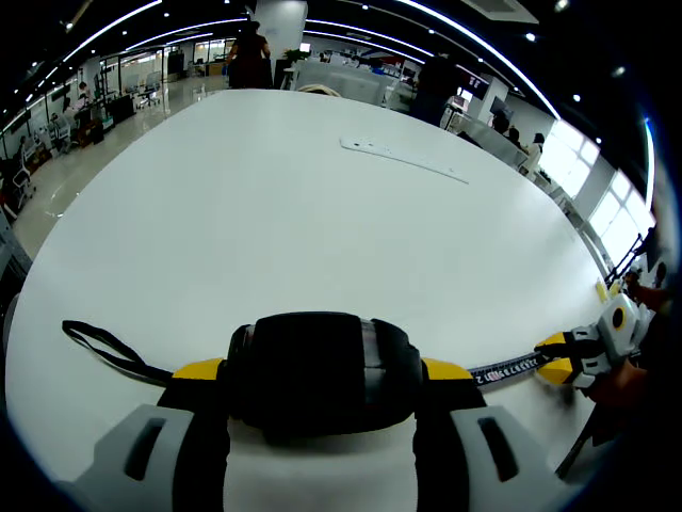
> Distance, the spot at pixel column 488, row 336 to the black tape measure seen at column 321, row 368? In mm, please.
Best guess: 198 millimetres.
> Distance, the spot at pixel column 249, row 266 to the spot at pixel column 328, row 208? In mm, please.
Best guess: 109 millimetres.
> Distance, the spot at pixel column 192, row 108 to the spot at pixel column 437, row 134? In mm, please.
Best guess: 854 millimetres.
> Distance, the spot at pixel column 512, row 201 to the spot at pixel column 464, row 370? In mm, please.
Best guess: 636 millimetres.
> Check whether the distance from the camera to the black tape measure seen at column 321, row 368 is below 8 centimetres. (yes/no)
yes
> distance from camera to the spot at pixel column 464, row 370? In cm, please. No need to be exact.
It's about 8 centimetres away.
